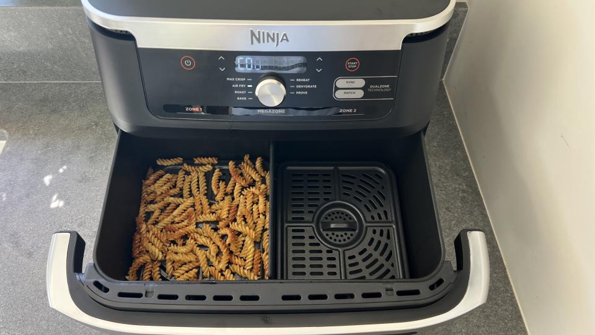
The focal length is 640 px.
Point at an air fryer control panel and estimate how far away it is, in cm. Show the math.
Location: (270, 84)
Edges: (144, 84), (395, 85)
Apparent size = √((395 - 144)² + (85 - 84)²) = 251 px
Actual size ≈ 26.8 cm
Depth = focal length × actual size / apparent size = 640 × 26.8 / 251 = 68.3 cm
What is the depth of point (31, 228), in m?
0.841
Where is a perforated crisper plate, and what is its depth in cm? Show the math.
Location: (339, 223)
Edges: (280, 175), (401, 270)
Apparent size = √((401 - 280)² + (270 - 175)²) = 154 px
Actual size ≈ 19.2 cm
Depth = focal length × actual size / apparent size = 640 × 19.2 / 154 = 79.8 cm
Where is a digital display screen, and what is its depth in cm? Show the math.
Location: (271, 64)
Edges: (235, 64), (306, 64)
Apparent size = 306 - 235 = 71 px
Actual size ≈ 7.4 cm
Depth = focal length × actual size / apparent size = 640 × 7.4 / 71 = 66.7 cm
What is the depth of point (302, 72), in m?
0.681
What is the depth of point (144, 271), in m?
0.751
